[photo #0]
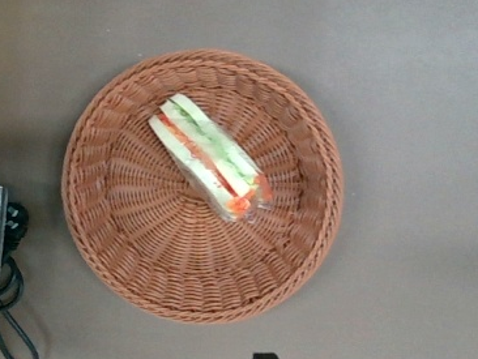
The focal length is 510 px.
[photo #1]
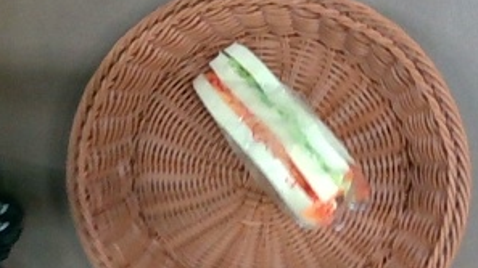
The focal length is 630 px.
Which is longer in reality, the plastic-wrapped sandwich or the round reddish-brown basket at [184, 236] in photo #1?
The round reddish-brown basket
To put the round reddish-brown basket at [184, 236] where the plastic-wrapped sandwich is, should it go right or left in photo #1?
Right
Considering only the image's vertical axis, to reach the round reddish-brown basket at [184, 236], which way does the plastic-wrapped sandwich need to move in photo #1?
Down
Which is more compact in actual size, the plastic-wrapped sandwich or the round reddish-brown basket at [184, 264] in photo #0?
The plastic-wrapped sandwich
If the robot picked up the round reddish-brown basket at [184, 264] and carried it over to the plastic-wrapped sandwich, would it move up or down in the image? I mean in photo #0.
Up
